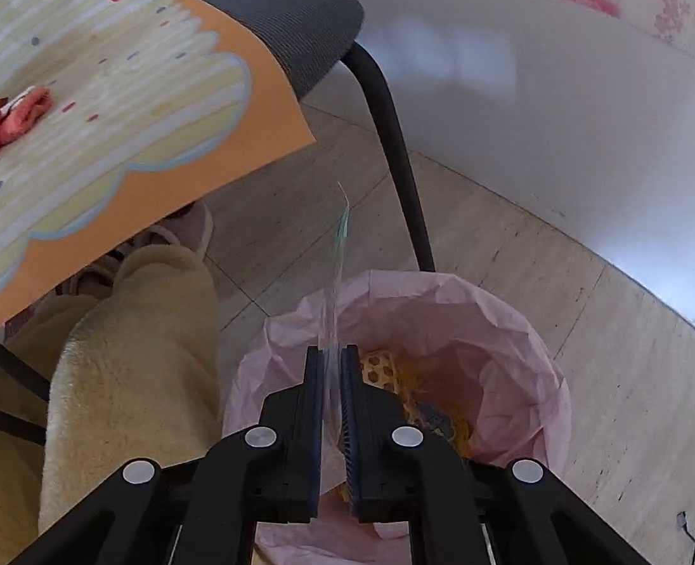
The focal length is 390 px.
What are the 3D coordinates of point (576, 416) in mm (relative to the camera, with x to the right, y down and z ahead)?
(347, 205, 493)

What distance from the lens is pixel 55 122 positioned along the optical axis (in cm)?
24.0

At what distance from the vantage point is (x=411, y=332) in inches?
14.75

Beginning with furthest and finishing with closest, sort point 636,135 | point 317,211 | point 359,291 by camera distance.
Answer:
point 317,211
point 636,135
point 359,291

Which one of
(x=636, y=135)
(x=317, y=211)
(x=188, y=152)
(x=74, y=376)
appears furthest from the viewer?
(x=317, y=211)

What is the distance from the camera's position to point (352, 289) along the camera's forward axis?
33.3 centimetres

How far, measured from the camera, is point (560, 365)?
535 mm

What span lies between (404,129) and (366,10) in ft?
0.864

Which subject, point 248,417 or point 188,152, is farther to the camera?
point 248,417

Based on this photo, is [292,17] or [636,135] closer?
[292,17]

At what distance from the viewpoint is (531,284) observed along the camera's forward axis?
1.991ft

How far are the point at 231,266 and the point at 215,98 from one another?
21.61 inches

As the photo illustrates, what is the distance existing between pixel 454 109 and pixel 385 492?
0.671 m

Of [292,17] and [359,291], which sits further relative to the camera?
[359,291]

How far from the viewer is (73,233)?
179 mm

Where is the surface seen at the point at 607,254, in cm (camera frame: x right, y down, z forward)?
(46.3, -4.3, 58.3)

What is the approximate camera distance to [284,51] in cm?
20.7

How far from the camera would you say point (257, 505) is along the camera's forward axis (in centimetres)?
6.7

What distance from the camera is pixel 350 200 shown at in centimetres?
75.4

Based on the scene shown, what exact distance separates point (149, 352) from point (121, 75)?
237 mm

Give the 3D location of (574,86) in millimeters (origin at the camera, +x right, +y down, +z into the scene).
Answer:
(310, -257, 414)

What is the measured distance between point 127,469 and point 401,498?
0.055 metres

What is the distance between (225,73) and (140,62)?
12.9 centimetres
